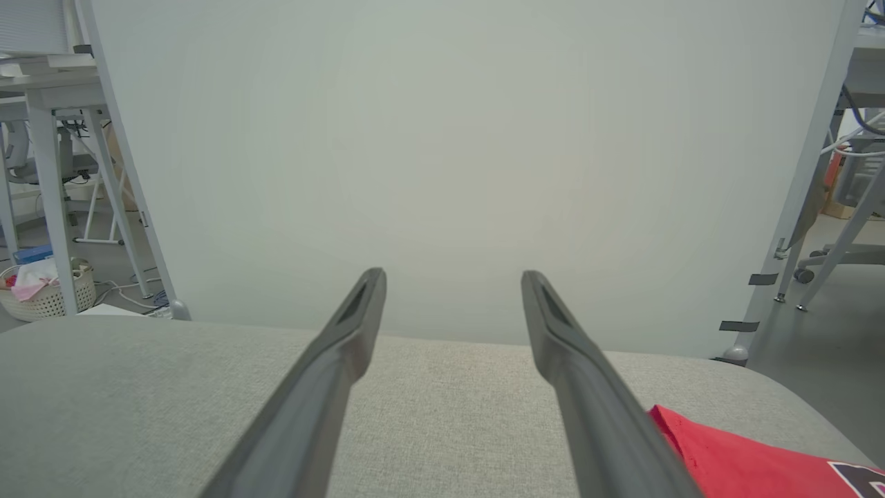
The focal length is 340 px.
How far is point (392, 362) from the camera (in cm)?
39.5
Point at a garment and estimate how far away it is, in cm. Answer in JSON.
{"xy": [733, 459], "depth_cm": 23.2}
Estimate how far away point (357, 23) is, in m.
0.519
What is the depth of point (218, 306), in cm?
77.7
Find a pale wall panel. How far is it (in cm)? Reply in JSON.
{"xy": [442, 137], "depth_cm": 55.4}
